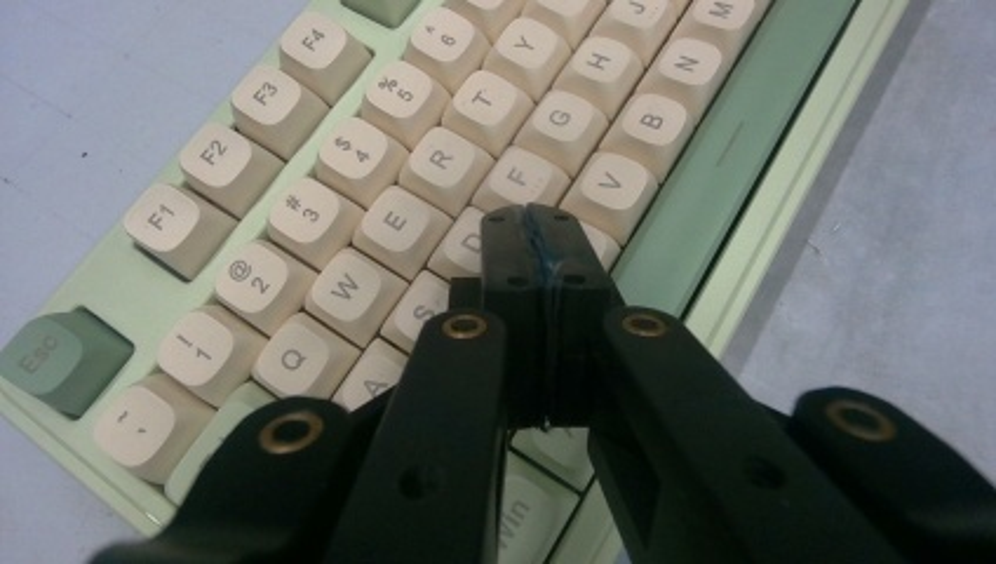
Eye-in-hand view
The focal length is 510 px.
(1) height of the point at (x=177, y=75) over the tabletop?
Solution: It's 0.0 inches up.
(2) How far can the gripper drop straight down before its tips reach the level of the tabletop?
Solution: I'd estimate 1.3 inches.
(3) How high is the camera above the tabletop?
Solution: It's 5.3 inches up.
